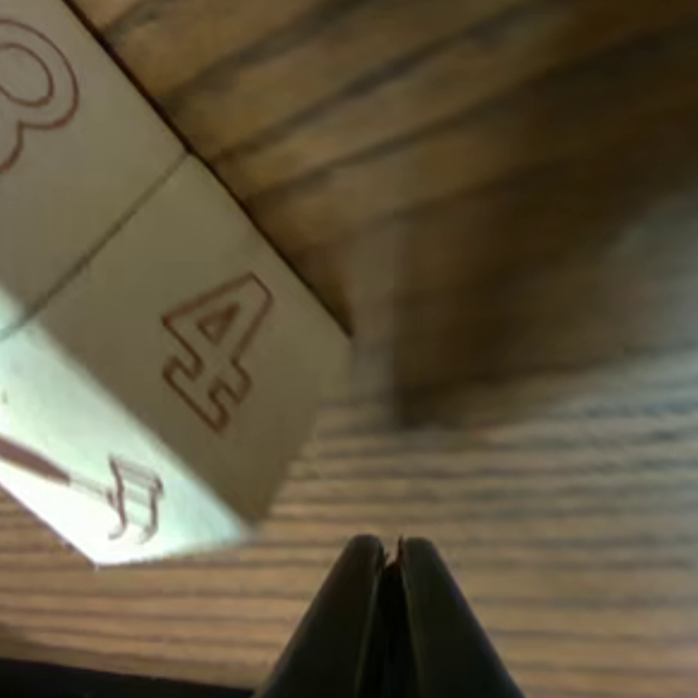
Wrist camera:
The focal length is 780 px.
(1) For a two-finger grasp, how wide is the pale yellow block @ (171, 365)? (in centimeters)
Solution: 3.9
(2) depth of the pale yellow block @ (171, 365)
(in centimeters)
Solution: 7.6
